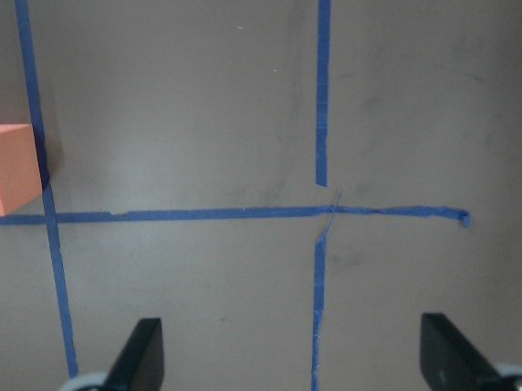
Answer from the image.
pre-approach fingertip alignment for the orange block ... 20.7 cm to the left and 4.7 cm up
range to the orange block ... 32.0 cm
